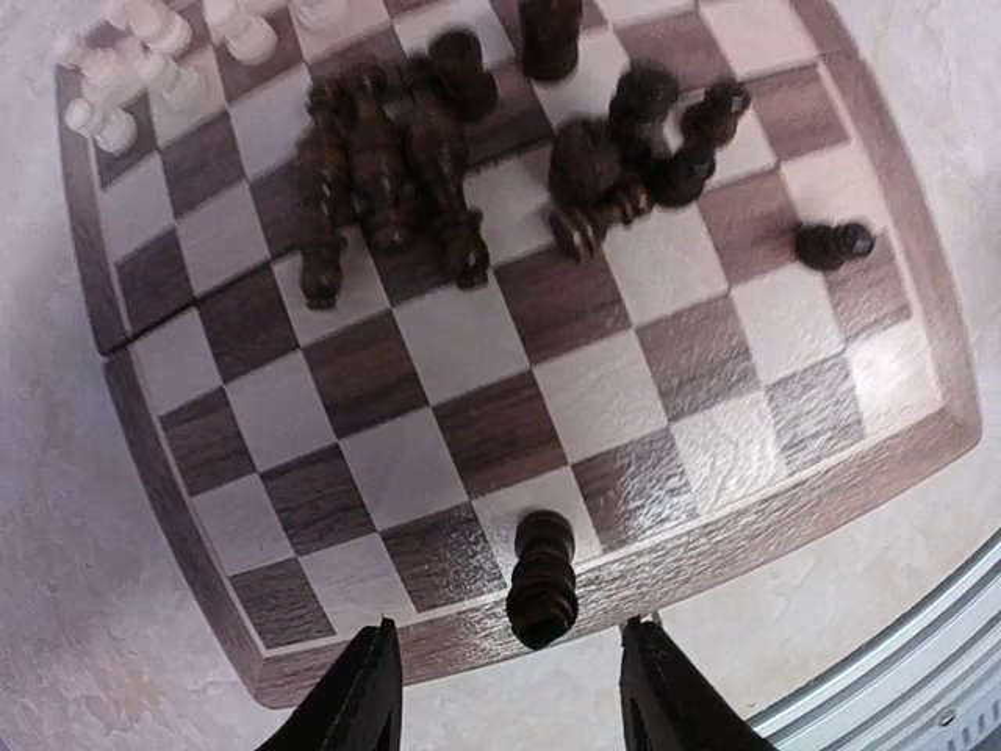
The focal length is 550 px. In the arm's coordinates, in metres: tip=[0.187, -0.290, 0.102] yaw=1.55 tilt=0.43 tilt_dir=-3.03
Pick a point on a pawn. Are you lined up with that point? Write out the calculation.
Pawn: pixel (825, 246)
Spot straight below the gripper: (511, 627)
Offset right in the image ≈ 0.086 m
Offset up in the image ≈ 0.083 m
Image right, in the arm's axes = (cos(yaw), sin(yaw)) = (cos(1.55), sin(1.55)) = (0.021, 1.000)
Image up, in the arm's axes = (-sin(yaw), cos(yaw)) = (-1.000, 0.021)
Move = offset right × image right + offset up × image up = 0.086 × (0.021, 1.000) + 0.083 × (-1.000, 0.021) = (-0.081, 0.088) m
Target = tip + move = (0.187, -0.290) + (-0.081, 0.088) = (0.106, -0.202) m
Distance to move = √((-0.081)² + 0.088²) = 0.120 m
Lined up (within 0.02 m)? 0.120 ≥ 0.02, so no
